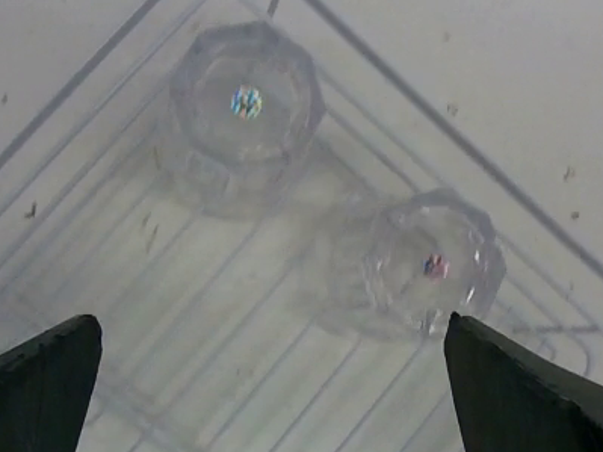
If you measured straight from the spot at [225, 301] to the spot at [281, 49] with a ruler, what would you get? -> 157 mm
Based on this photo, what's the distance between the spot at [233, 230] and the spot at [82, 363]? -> 221 mm
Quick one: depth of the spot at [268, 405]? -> 351 mm
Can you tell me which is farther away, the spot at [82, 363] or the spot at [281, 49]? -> The spot at [281, 49]
